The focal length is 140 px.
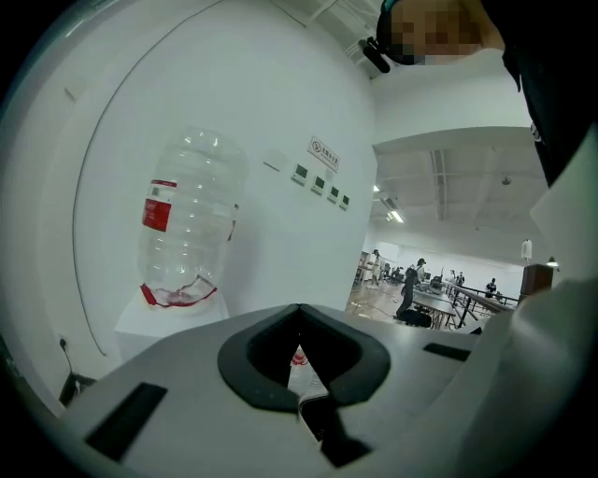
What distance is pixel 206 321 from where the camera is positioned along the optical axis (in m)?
0.301

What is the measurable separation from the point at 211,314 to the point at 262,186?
0.515 m

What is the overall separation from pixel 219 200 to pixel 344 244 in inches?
33.29

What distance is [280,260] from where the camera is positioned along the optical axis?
672mm

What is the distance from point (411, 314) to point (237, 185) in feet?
8.869

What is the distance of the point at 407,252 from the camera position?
4.711m

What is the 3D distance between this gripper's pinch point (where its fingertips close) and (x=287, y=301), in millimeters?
676

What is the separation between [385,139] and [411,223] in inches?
197.03

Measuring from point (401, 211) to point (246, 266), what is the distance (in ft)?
19.467

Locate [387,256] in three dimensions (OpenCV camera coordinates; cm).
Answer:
(344.0, 76.1, 497.7)

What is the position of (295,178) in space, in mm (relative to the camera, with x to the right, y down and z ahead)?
(-19, -293, 678)

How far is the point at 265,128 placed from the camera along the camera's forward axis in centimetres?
55.2

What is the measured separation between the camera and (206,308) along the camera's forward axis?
13.57 inches

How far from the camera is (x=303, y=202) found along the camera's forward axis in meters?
0.720

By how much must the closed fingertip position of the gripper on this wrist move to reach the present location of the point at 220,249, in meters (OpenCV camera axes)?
(-0.220, -0.019, 0.243)

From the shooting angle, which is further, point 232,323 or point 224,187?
point 224,187

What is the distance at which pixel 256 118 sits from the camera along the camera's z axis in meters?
0.517

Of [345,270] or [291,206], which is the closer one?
[291,206]

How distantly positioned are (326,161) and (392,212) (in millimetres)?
5042

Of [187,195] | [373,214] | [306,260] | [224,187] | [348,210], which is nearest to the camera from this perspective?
[187,195]

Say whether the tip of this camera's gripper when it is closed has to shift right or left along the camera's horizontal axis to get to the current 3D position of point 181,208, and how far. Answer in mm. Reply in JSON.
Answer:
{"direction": "left", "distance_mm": 241}

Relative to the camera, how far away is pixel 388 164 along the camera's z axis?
266.3 cm

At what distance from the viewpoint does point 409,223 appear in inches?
181.52

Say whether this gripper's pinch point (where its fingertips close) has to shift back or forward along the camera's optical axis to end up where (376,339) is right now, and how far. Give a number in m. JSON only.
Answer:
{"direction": "back", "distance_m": 0.055}

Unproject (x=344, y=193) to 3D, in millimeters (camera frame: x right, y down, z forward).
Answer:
(306, -296, 915)

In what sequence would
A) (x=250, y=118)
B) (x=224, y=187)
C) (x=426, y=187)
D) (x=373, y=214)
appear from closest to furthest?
(x=224, y=187), (x=250, y=118), (x=426, y=187), (x=373, y=214)

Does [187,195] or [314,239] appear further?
[314,239]
